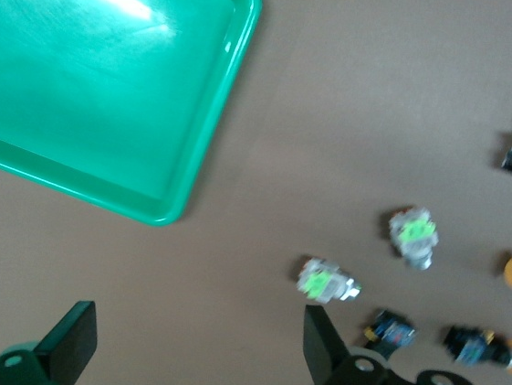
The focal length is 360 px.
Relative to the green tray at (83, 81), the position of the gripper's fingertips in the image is lower.
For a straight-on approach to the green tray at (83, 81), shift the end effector 5 in to the left and 6 in up.
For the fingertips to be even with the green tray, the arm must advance 8 in.
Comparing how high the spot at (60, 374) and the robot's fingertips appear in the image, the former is lower.
